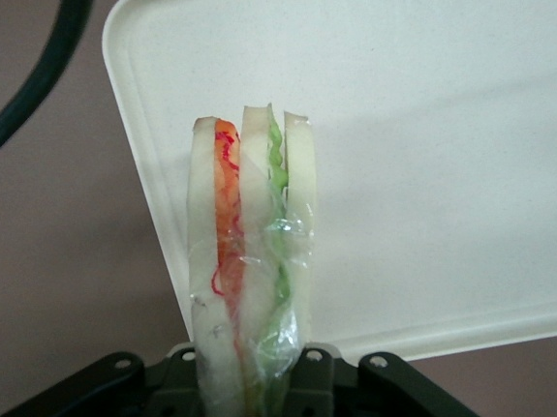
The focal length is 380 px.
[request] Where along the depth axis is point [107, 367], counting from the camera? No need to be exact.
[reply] 4 inches
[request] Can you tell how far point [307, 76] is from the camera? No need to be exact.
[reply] 9 inches
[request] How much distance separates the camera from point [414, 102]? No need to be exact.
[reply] 9 inches
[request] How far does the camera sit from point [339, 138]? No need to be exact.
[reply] 9 inches
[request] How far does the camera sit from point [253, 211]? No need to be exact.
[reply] 6 inches
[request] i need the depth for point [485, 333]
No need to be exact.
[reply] 10 inches
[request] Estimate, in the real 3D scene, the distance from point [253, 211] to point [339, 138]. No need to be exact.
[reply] 5 inches
